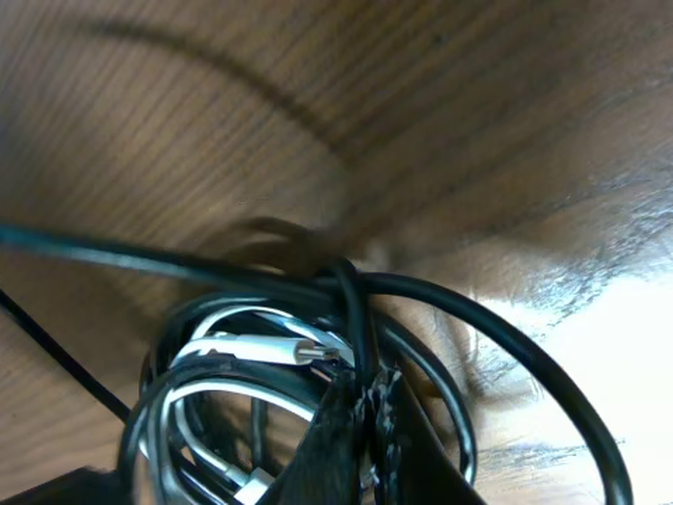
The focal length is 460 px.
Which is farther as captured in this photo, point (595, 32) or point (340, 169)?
point (340, 169)

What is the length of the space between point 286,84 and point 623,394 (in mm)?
111

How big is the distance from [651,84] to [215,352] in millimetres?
123

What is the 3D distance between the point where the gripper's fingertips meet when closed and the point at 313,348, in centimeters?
2.9

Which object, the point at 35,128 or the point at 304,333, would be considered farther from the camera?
the point at 35,128

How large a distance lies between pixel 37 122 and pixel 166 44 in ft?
0.206

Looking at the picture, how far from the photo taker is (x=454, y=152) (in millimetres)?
102

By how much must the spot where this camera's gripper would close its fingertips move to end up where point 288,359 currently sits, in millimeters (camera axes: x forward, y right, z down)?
(26, -17, -6)

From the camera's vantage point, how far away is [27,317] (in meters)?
0.198

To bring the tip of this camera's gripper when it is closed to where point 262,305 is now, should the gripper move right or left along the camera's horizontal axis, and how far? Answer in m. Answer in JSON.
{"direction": "left", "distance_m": 0.025}

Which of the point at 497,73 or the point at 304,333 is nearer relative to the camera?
the point at 497,73

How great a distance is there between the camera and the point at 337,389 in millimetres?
86

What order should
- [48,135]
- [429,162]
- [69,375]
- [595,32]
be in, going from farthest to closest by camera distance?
[69,375]
[48,135]
[429,162]
[595,32]

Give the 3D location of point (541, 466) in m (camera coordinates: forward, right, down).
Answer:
(0.121, 0.056, 0.058)

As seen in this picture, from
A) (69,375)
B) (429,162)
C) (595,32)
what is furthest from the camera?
(69,375)

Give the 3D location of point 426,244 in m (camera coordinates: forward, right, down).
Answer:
(0.113, 0.023, -0.002)

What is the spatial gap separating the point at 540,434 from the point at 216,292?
100mm

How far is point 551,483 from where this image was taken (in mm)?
122

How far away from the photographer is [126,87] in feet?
0.439

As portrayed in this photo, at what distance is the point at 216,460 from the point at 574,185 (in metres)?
0.139

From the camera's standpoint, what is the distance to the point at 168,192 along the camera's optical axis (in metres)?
0.141

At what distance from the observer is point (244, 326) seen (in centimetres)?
13.4

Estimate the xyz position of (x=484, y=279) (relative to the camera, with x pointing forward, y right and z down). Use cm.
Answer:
(11.0, 3.6, 0.7)

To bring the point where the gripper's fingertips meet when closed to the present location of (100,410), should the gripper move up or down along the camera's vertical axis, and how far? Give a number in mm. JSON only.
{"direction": "down", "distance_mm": 34}

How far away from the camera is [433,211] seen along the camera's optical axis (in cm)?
10.9

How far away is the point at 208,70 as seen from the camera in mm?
121
